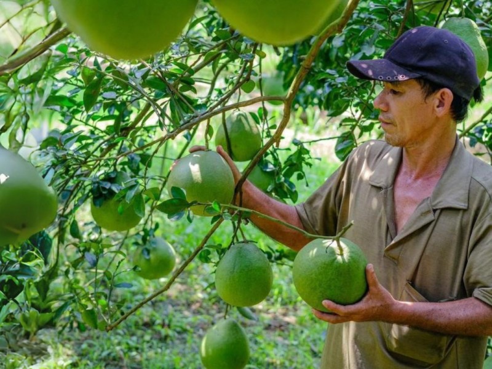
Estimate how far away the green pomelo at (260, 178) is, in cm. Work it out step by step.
Endpoints: (251, 170), (273, 183)
Actual size ≈ 9.4 cm
Size in the image = √((273 − 251)² + (183 − 170)²) = 26 px
Focal length ≈ 610 px
Distance from the camera = focal length × actual size / size in the image = 610 × 9.4 / 26 = 220.5 cm
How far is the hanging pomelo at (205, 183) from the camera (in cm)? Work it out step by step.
Endpoints: (182, 157), (227, 204)
Actual size ≈ 16.1 cm
Size in the image = √((227 − 182)² + (204 − 157)²) = 65 px
Distance from the camera = focal length × actual size / size in the image = 610 × 16.1 / 65 = 151.1 cm
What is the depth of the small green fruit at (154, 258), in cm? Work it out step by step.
Endpoints: (132, 258), (176, 258)
Actual size ≈ 19.0 cm
Size in the image = 176 − 132 = 44 px
Distance from the camera = focal length × actual size / size in the image = 610 × 19.0 / 44 = 263.4 cm
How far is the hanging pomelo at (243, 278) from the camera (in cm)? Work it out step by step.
Endpoints: (243, 242), (243, 307)
Actual size ≈ 17.6 cm
Size in the image = 307 − 242 = 65 px
Distance from the camera = focal length × actual size / size in the image = 610 × 17.6 / 65 = 165.2 cm
